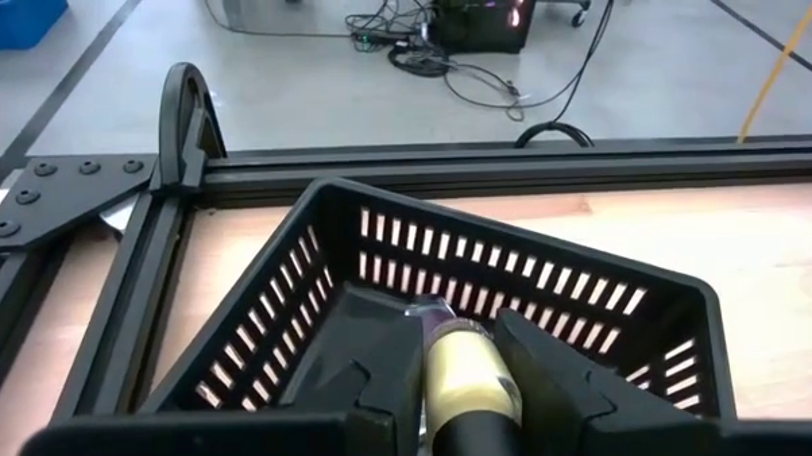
### How far should I advance the hand so its fingertips are level with the black slotted basket at pixel <549, 289>? Roughly is fine.
approx. 62 millimetres

### How far to the side of the end effector does the black slotted basket at pixel <549, 289> lie? Roughly is fine.
right by 42 millimetres

### Compute the depth of the pale yellow nail polish bottle at pixel <464, 378> in camera coordinates. Roughly is fine.
approx. 76 millimetres

